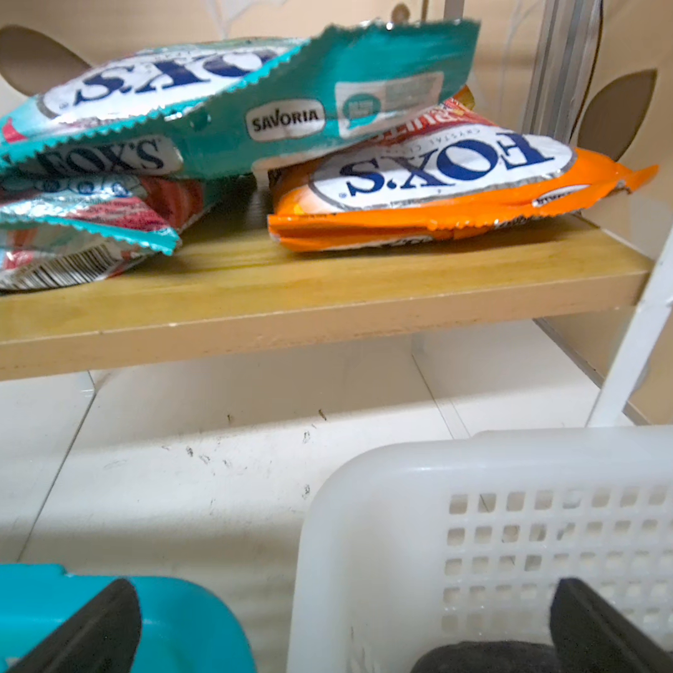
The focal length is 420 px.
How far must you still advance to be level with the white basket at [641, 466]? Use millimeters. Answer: I'd say 55 mm.
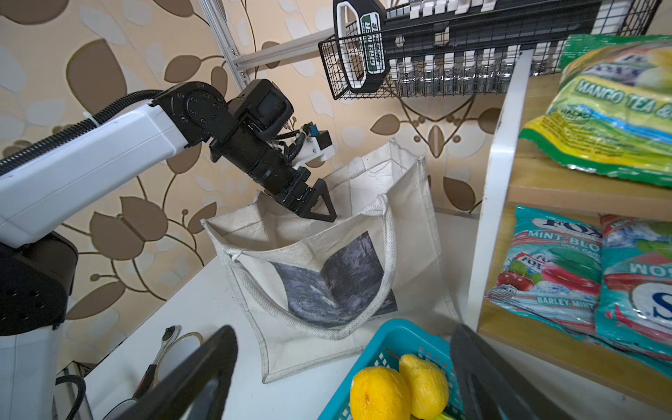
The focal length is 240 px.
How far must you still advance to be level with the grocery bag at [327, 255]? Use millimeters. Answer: I'd say 175 mm.
